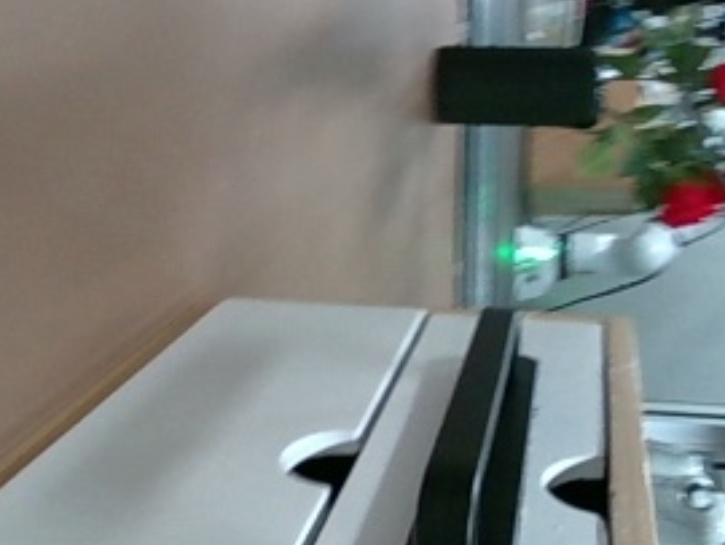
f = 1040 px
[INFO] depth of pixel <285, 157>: 26.4 inches
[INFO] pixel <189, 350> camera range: 17.0 inches
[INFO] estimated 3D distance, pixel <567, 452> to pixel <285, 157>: 14.9 inches
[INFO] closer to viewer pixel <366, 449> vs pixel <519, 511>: pixel <519, 511>
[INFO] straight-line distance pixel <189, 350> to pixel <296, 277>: 11.2 inches
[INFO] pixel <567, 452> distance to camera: 13.3 inches
